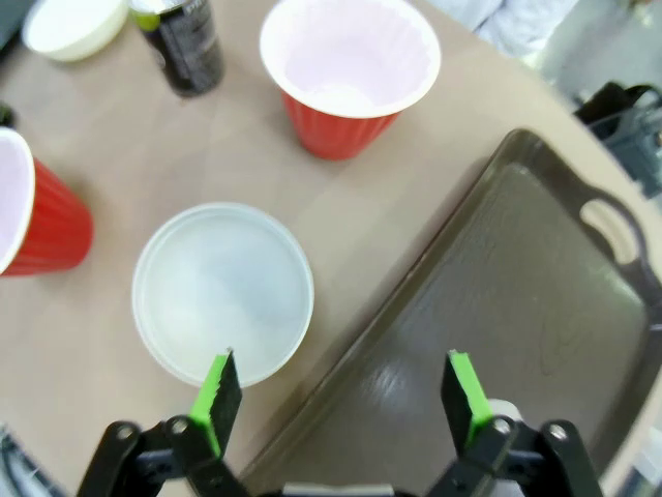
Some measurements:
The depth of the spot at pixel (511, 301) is 28 cm.
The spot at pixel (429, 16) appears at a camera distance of 31 cm.
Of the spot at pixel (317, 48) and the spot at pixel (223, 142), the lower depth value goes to the spot at pixel (317, 48).
